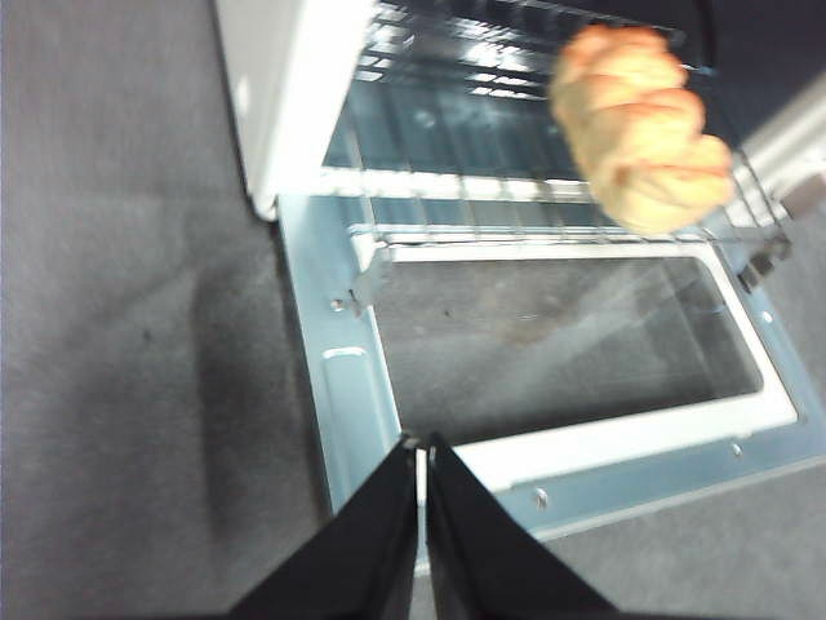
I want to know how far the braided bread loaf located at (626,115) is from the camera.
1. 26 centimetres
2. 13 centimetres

1

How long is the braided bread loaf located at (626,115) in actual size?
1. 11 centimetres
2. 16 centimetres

1

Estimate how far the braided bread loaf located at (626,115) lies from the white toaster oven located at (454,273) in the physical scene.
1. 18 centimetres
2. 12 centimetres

2

